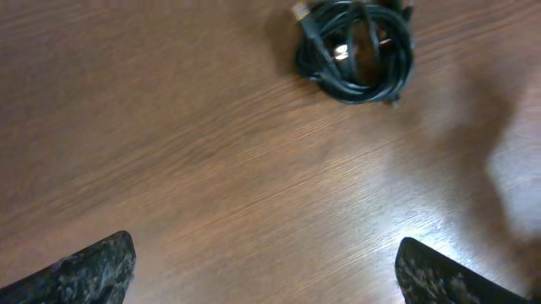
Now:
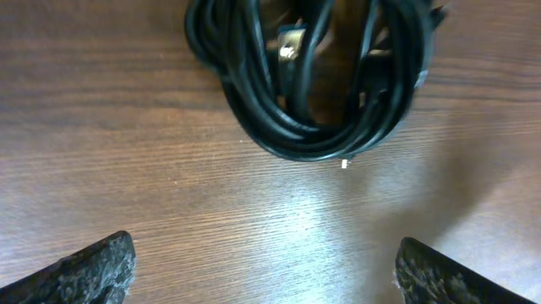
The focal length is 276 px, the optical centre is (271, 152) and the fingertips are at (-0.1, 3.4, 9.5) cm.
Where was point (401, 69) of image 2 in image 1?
[398, 43]
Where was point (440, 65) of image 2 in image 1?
[429, 31]
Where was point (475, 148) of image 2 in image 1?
[485, 69]
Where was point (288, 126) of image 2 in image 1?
[355, 88]
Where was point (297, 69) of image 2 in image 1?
[348, 62]
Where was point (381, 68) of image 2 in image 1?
[388, 47]
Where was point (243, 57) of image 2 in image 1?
[323, 67]
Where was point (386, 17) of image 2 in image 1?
[380, 25]
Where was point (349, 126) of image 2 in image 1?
[386, 79]
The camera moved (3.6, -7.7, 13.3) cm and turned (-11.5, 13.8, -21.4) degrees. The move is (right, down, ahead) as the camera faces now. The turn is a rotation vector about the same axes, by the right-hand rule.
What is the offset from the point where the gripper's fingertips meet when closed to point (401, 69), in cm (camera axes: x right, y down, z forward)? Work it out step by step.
Same point in image 1: (398, 43)
Lens distortion: small
Without the rotation = (398, 43) rotated by (11.5, -13.8, 21.4) degrees = (372, 32)
Parallax in y = 32 - 69 = -37 px
Pixels from centre = 32 - 152 = -120 px
Depth = (focal length * move down - pixels from centre * move ahead) / parallax = (276 * (-7.7) - (-120) * 13.3) / (-37) = (-2125.2 - (-1596)) / (-37) = -529.2 / (-37) = 14.3 cm
Right of the camera = (x - centre x) * depth / focal length = (401 - 271) * 14.3 / 276 = 6.7 cm
Down from the camera = (y - centre y) * depth / focal length = (69 - 152) * 14.3 / 276 = -4.3 cm
From the fingertips = (right, down, depth) - fingertips = (6.7, -4.3, 14.3) - (-0.1, 3.4, 9.5) = (6.8, -7.7, 4.8) cm
If I closed now, would that point be between the fingertips? no
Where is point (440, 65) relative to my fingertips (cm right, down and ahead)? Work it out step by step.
Same point in image 1: (429, 31)
Lens distortion: small
Without the rotation = (429, 31) rotated by (11.5, -13.8, 21.4) degrees = (401, 34)
Parallax in x = 401 - 440 = -39 px
Pixels from centre = 401 - 271 = 130 px
Depth = (focal length * move right - pixels from centre * move ahead) / parallax = (276 * 3.6 - 130 * 13.3) / (-39) = (993.6 - 1729) / (-39) = -735.4 / (-39) = 18.9 cm
Right of the camera: about 11.8 cm
Down from the camera: about -6.0 cm
From the fingertips = (right, down, depth) - fingertips = (11.8, -6.0, 18.9) - (-0.1, 3.4, 9.5) = (11.9, -9.4, 9.4) cm
If I closed now, would that point be between the fingertips? no
